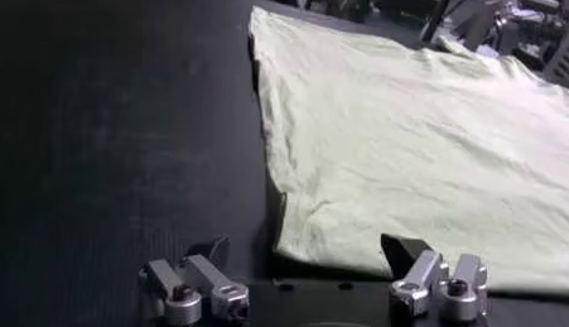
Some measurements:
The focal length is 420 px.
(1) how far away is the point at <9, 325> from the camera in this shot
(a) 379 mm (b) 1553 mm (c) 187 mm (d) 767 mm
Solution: (c) 187 mm
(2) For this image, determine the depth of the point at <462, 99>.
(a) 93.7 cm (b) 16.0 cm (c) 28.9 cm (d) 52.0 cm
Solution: (d) 52.0 cm
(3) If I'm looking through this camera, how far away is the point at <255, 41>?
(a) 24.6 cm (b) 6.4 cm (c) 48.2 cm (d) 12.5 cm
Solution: (c) 48.2 cm
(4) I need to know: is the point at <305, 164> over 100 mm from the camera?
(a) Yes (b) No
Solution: (a) Yes
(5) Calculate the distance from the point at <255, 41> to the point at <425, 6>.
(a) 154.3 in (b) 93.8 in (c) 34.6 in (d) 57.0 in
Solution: (a) 154.3 in
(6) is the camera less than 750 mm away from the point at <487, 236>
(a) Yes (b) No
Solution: (a) Yes
